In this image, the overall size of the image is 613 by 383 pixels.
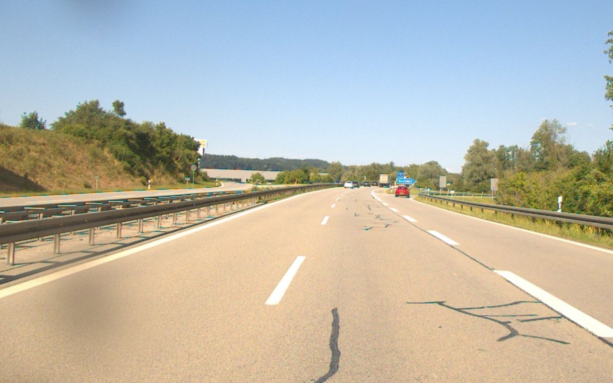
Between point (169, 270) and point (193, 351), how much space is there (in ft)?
20.7

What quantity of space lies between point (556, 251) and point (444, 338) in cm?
1154

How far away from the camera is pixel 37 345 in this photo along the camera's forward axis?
727 cm

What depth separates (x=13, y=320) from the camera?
8437 mm

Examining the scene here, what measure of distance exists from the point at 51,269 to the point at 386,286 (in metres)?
5.67

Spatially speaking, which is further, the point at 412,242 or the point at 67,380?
the point at 412,242

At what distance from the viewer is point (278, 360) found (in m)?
6.69

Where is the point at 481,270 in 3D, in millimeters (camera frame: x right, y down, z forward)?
(3135, 1352, 13499)

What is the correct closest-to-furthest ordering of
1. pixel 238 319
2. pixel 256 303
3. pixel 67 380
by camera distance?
pixel 67 380 < pixel 238 319 < pixel 256 303

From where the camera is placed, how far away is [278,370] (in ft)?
20.7

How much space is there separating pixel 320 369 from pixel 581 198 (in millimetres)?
44649

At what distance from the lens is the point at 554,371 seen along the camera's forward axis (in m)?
6.20

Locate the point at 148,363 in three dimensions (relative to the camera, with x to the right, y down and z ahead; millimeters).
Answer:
(-1318, 1372, 6540)

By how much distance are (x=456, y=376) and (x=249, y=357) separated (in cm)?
181

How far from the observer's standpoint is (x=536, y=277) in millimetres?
12611

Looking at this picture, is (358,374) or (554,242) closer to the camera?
(358,374)

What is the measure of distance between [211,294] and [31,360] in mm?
3915

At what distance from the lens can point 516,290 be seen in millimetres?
11000

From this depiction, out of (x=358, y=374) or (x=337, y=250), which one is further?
(x=337, y=250)

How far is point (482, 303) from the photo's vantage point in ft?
32.1

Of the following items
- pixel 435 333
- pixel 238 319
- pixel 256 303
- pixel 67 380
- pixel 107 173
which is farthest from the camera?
pixel 107 173

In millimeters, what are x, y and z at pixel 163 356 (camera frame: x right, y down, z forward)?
(-1243, 1378, 6837)

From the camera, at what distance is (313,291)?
10.7m
